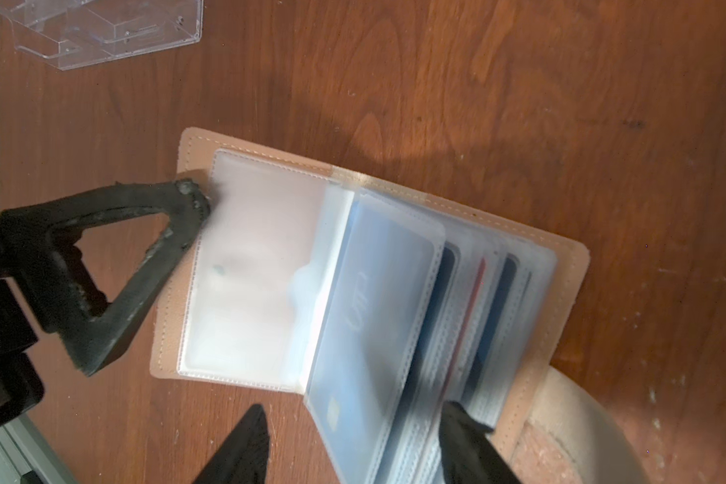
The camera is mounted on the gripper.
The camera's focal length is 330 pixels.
Query: Quick one: depth of the snap strap near (580, 456)?
Result: 111 millimeters
Query: lateral/vertical alignment correction for the snap strap near (580, 456)
Result: Right 75 millimeters, then down 24 millimeters
